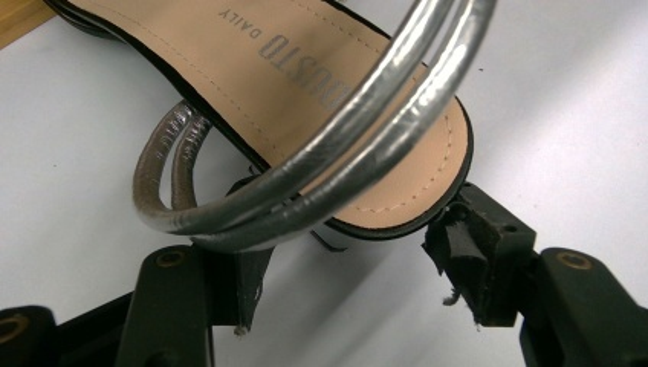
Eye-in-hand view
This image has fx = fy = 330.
**Question:** Between point (579, 193) and point (170, 106), how far is it in centimetres? A rough figure will do. Reply in plain English.
**Answer:** The distance is about 18 cm.

**Question:** Between point (502, 266) and point (627, 155), how far is it in centimetres? A rough figure will do. Reply in plain English.
**Answer:** The distance is about 13 cm.

**Question:** Between point (509, 272) and point (46, 254), how far is it in centimetres? A rough figure will do. Reply in plain English.
**Answer:** The distance is about 15 cm.

